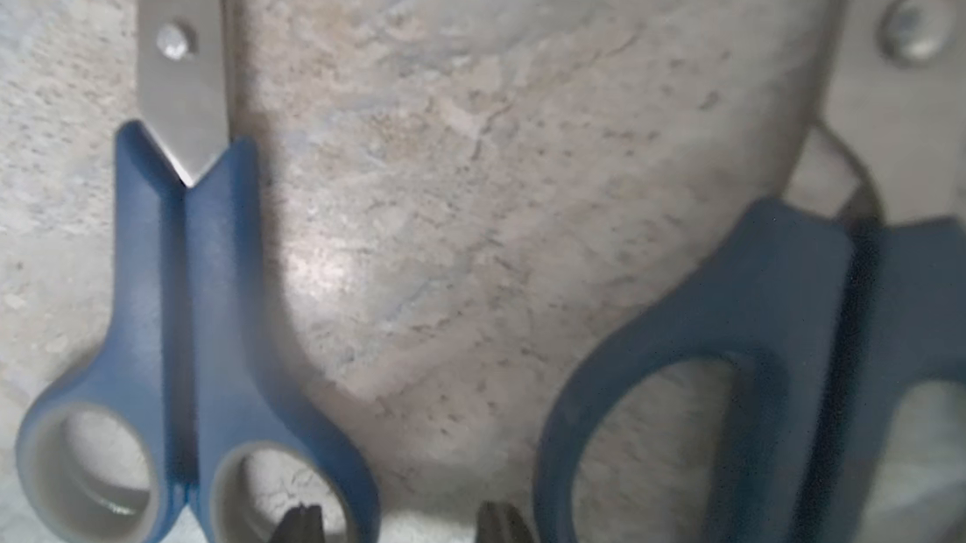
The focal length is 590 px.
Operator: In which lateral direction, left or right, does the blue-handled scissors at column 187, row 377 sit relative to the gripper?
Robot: Left.
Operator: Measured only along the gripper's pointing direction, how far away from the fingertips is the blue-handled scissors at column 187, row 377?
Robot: About 1.1 cm, forward only.
